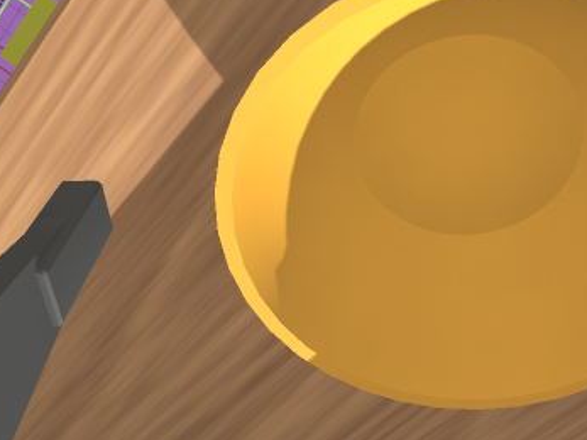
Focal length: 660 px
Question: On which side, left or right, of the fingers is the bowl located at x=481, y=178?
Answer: Right

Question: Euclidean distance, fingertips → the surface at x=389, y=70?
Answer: 3.0 centimetres

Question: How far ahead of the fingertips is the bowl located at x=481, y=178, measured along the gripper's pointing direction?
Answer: 2.3 centimetres

